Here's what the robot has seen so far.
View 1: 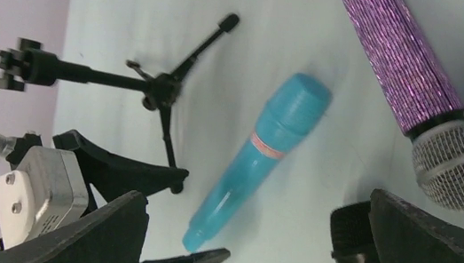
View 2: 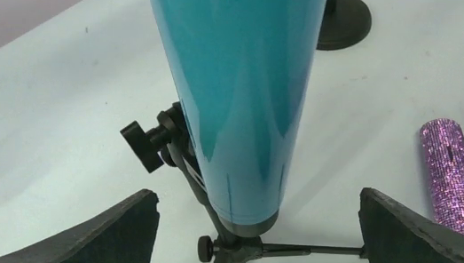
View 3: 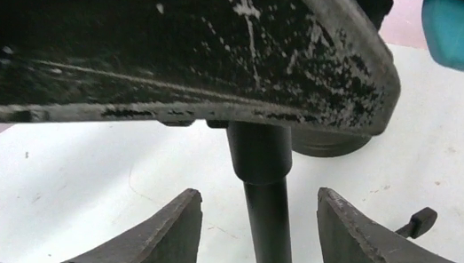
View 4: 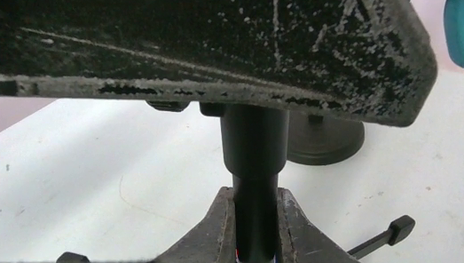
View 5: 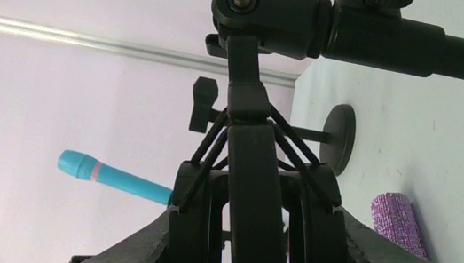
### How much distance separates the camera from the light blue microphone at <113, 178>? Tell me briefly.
About 681 mm from the camera.

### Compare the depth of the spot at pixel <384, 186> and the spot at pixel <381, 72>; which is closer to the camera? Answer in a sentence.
The spot at pixel <384, 186> is nearer the lens.

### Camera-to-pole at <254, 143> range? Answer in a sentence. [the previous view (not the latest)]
It's about 104 mm away.

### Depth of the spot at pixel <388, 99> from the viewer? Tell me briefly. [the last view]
Estimated at 439 mm.

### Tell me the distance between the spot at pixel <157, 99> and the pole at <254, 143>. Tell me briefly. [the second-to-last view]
approx 47 mm

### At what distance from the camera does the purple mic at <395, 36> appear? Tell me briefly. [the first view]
254 mm, roughly.

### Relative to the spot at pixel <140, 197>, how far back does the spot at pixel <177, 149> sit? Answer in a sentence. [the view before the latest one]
My estimate is 60 mm.

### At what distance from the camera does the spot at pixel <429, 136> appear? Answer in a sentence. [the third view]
I'd say 391 mm.

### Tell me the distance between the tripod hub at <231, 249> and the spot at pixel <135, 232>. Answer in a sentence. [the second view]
The distance is about 191 mm.

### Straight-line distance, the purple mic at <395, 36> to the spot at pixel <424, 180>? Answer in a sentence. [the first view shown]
I get 98 mm.

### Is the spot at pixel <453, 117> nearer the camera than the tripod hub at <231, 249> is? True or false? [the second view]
False.

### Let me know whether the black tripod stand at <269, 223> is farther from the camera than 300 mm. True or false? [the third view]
False.

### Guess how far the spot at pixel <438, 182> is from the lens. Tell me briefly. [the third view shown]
Maybe 340 mm.

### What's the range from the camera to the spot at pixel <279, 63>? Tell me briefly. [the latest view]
973 mm or so.

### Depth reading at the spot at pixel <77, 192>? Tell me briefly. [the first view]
Depth: 211 mm.

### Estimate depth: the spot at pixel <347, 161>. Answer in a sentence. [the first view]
The spot at pixel <347, 161> sits about 311 mm away.

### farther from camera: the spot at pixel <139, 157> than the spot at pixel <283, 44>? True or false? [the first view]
True.

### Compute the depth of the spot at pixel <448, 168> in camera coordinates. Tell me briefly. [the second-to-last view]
369 mm from the camera.

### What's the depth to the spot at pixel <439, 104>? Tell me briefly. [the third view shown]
431 mm or so.

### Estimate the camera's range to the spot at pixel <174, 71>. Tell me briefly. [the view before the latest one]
61 mm.

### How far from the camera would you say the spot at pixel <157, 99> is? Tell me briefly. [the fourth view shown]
Roughly 61 mm from the viewpoint.

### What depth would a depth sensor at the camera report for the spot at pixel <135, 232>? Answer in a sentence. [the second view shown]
Its depth is about 122 mm.

